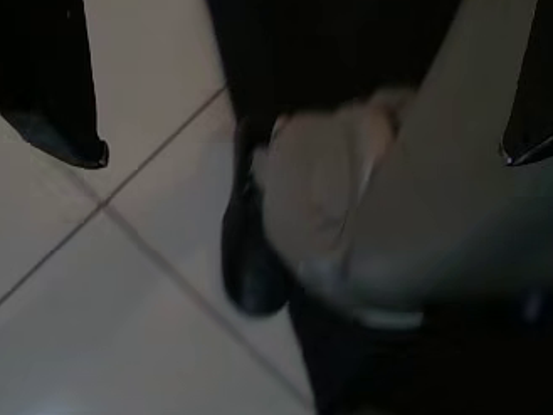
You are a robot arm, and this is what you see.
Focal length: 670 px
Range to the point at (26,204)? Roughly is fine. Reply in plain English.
From where the picture was taken, the point at (26,204) is about 0.63 m away.

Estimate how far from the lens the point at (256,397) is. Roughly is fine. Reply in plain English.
The scene depth at the point at (256,397) is 0.65 m.

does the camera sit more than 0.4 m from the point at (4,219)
Yes.

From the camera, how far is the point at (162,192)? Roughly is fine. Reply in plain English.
The scene depth at the point at (162,192) is 0.66 m.

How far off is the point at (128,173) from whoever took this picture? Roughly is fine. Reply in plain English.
The point at (128,173) is at a depth of 0.65 m.

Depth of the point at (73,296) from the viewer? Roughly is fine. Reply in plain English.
The point at (73,296) has a depth from the camera of 0.63 m.

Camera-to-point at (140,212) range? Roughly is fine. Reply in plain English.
From where the picture was taken, the point at (140,212) is about 0.65 m away.

